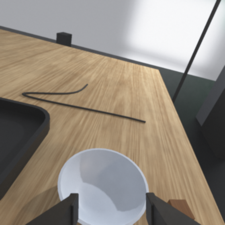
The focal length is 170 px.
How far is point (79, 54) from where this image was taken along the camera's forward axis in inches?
30.95

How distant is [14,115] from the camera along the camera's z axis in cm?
30.1

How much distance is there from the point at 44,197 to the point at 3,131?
133 millimetres

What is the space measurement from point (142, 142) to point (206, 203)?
133 millimetres

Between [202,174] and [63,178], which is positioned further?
[202,174]

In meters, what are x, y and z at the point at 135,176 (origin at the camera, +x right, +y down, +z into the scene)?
(0.031, 0.084, 0.219)

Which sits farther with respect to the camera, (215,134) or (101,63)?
(215,134)

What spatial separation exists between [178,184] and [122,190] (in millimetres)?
95

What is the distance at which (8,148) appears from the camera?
0.774 ft

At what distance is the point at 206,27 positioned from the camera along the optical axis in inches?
72.96

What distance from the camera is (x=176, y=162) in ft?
0.960

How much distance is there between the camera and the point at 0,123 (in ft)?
0.902

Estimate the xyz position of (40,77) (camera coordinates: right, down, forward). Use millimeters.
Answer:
(-206, -101, 474)

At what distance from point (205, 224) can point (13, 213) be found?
0.737 ft

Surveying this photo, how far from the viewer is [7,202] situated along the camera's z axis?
0.180 meters

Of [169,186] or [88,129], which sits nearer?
[169,186]

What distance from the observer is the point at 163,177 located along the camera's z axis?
257 mm

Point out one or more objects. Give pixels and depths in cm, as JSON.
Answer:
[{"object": "bowl", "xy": [104, 187], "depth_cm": 21.6}]
